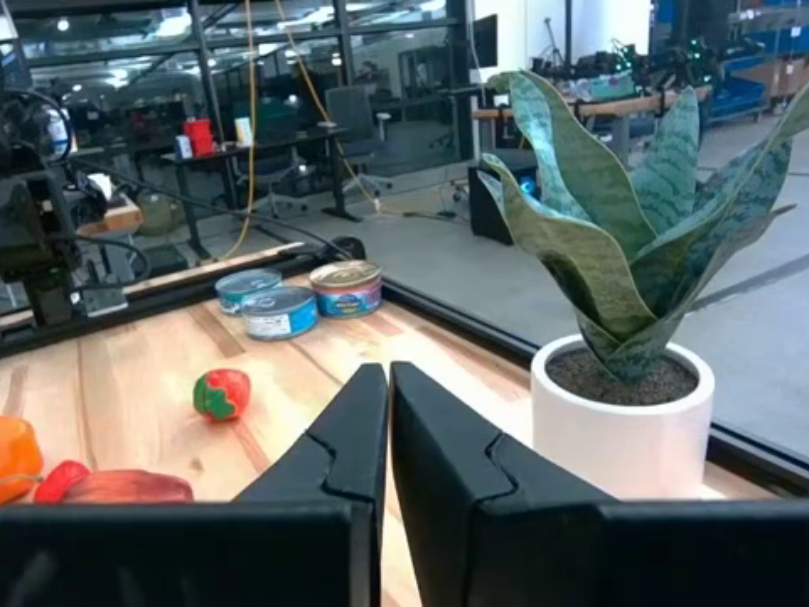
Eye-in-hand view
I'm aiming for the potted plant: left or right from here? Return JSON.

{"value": "right"}

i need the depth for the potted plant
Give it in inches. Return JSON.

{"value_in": 10.2}

